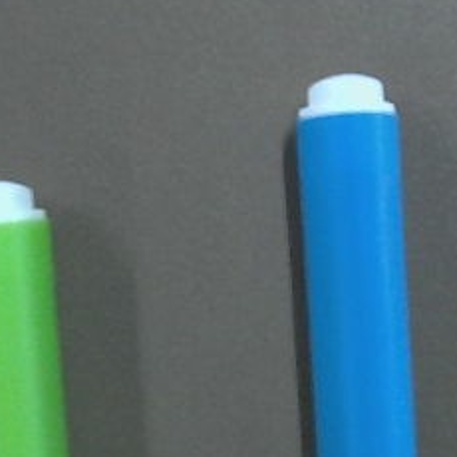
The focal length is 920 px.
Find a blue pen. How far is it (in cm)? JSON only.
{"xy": [346, 130], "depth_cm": 13.8}
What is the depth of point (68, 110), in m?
0.153
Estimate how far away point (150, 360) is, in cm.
15.4
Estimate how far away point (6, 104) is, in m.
0.152
